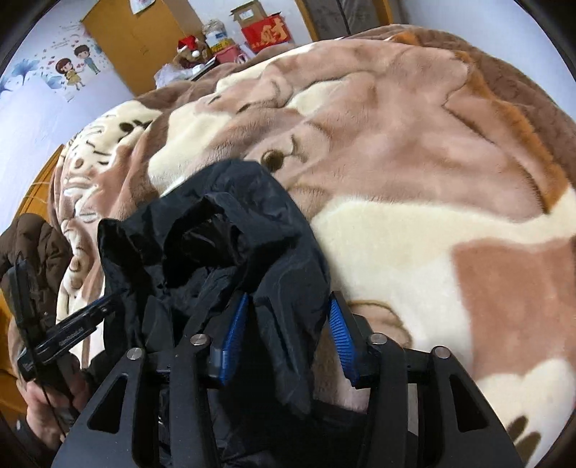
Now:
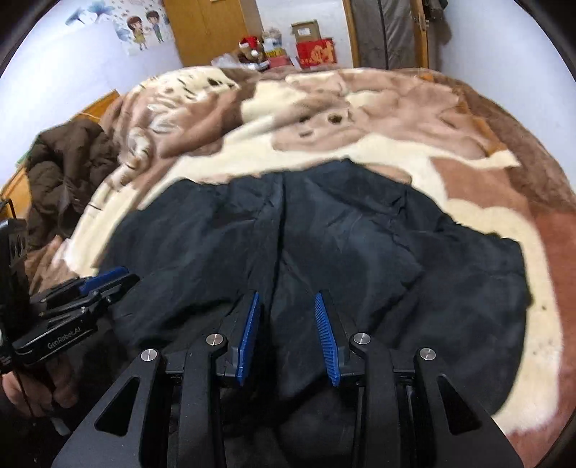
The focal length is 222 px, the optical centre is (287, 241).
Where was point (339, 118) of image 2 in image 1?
[279, 158]
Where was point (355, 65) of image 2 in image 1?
[311, 37]
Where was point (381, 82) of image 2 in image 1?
[340, 62]
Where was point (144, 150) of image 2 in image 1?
[78, 247]
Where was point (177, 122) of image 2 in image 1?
[94, 207]
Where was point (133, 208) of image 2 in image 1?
hidden
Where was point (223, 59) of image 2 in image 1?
[165, 71]
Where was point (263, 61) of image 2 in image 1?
[210, 59]
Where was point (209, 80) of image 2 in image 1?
[122, 126]
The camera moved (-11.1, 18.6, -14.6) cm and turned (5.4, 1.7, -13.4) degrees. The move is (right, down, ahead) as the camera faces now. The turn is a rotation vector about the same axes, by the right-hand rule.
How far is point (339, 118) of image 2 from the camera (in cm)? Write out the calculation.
In image 1: (279, 158)
Lens distortion: too large to triangulate
Depth by eye ≈ 42.3 cm
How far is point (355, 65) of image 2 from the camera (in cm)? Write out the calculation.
In image 1: (311, 37)
Lens distortion: too large to triangulate
Depth by eye ≈ 184.3 cm
